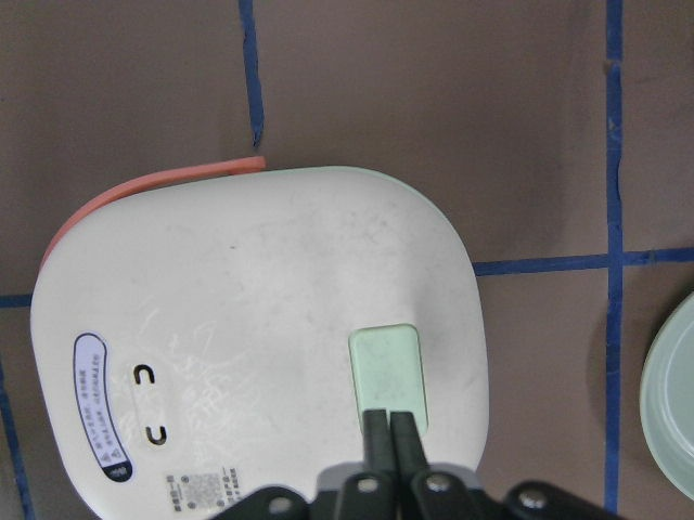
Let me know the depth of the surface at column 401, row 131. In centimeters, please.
35.1
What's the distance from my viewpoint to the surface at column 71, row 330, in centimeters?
19.5
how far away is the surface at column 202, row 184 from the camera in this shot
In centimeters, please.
20.0
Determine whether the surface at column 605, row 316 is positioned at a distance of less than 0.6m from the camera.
Yes
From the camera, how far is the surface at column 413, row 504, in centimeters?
11.0
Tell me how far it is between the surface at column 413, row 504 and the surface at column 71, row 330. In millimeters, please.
152
